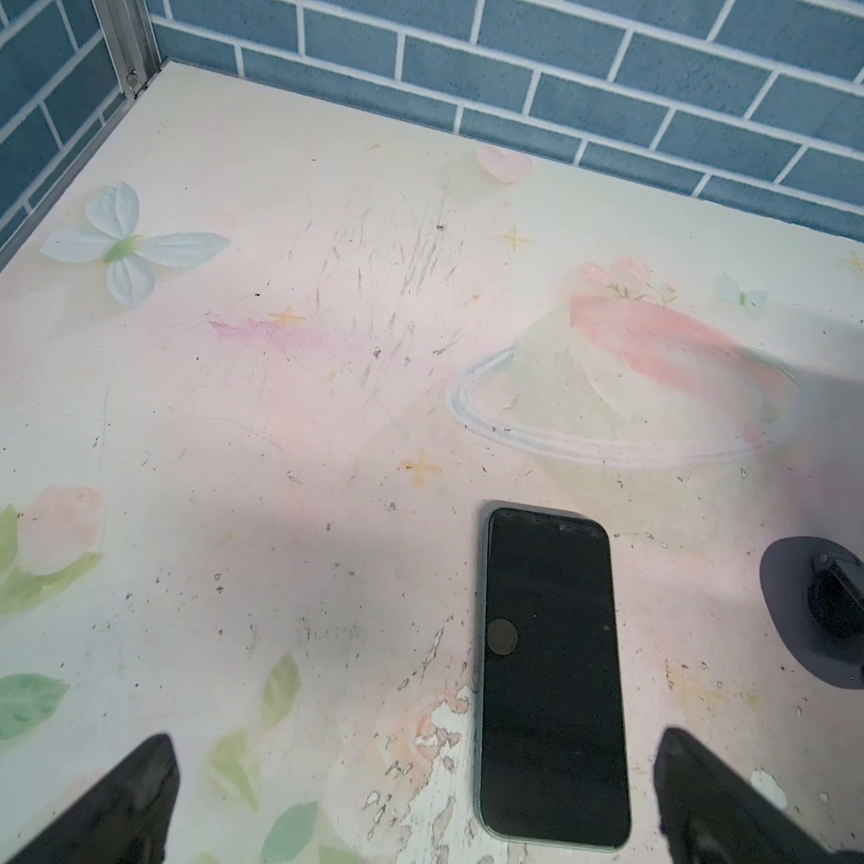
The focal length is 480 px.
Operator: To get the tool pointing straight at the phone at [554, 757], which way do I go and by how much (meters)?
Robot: Right 0.069 m, then down 0.126 m
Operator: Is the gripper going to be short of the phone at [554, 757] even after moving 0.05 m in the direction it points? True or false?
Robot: True
